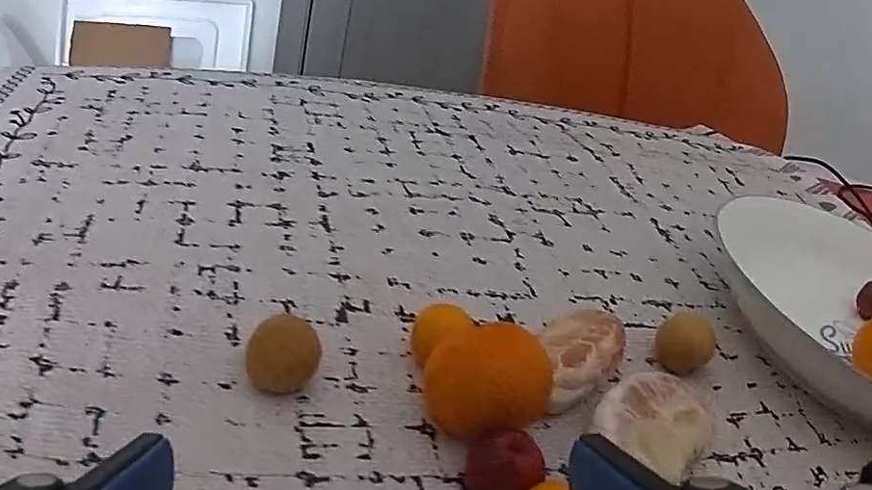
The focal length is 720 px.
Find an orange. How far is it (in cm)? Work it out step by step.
Position in the image: (487, 380)
Edge pixels: (424, 393), (551, 365)
Size in pixels = sqrt((551 - 424)^2 + (393 - 365)^2) = 130 px
True size: about 4.3 cm
Depth = focal length * true size / size in pixels = 720 * 4.3 / 130 = 23.8 cm
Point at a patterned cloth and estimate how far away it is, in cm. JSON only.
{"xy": [53, 280], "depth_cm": 26.0}
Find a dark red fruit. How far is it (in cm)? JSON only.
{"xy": [503, 467], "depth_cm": 20.5}
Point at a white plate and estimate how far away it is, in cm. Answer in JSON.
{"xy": [797, 263], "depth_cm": 37.2}
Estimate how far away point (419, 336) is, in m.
0.26
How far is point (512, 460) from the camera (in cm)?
20.5
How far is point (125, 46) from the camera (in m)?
1.55
